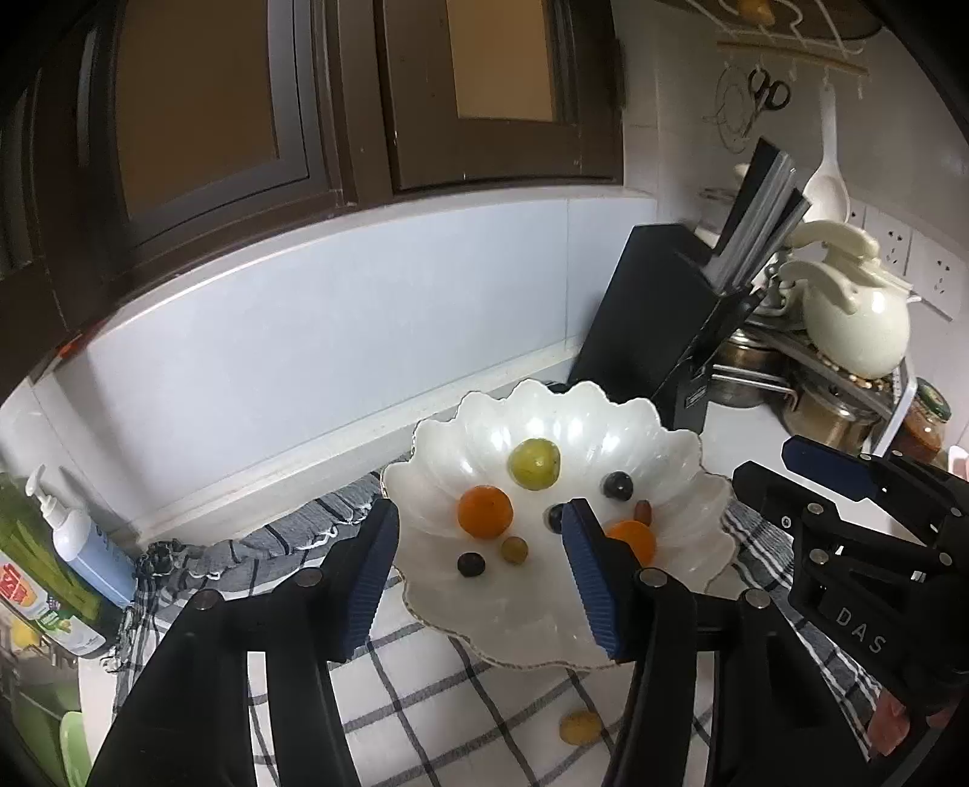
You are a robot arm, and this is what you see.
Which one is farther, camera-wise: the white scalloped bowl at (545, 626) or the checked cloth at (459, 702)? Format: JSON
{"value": "white scalloped bowl"}
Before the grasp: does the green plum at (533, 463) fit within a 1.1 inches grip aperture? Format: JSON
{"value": false}
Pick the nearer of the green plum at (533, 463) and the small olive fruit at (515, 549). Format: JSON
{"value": "small olive fruit"}
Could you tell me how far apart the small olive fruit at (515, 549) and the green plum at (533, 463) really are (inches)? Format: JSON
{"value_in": 3}
